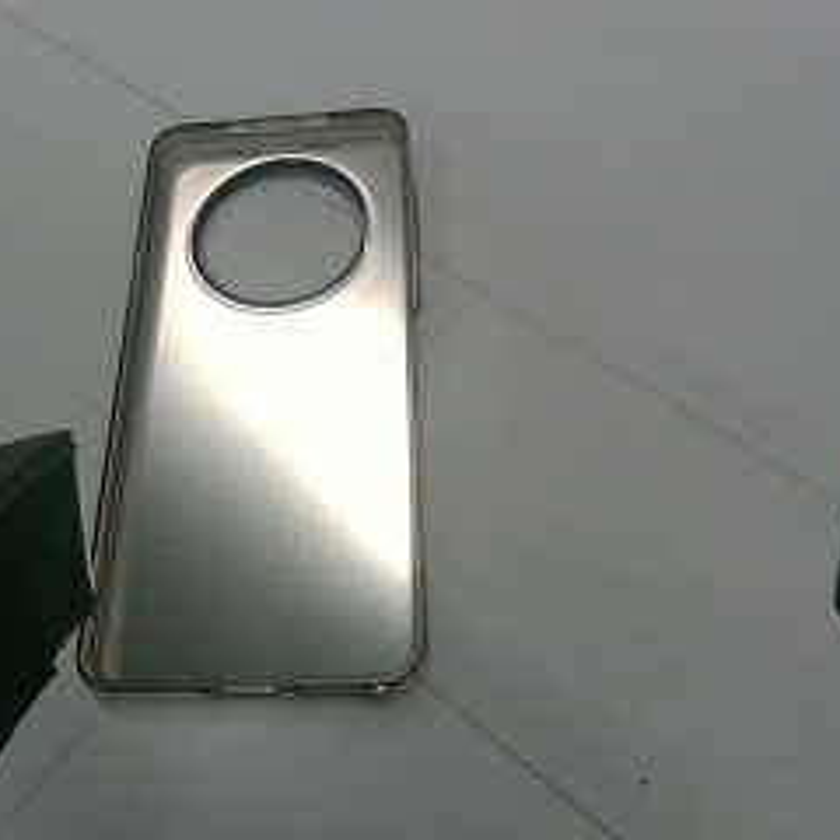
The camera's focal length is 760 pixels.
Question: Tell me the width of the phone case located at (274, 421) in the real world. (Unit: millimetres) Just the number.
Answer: 82

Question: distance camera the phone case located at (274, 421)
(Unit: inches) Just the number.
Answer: 8.0

